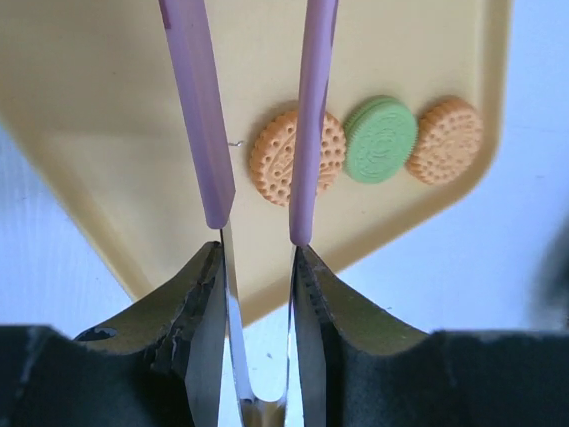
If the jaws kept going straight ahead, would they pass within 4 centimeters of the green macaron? no
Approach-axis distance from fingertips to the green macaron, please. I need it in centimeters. about 8.4 centimeters
